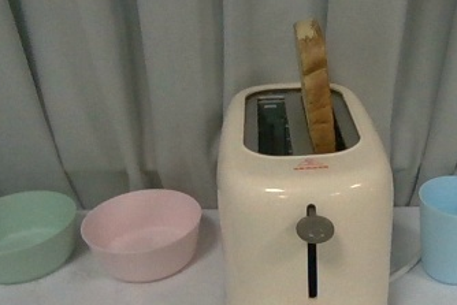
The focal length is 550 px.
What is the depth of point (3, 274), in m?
0.50
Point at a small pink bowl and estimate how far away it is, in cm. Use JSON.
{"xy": [142, 233], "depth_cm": 57.4}
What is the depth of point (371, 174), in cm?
35.9
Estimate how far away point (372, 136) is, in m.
0.41
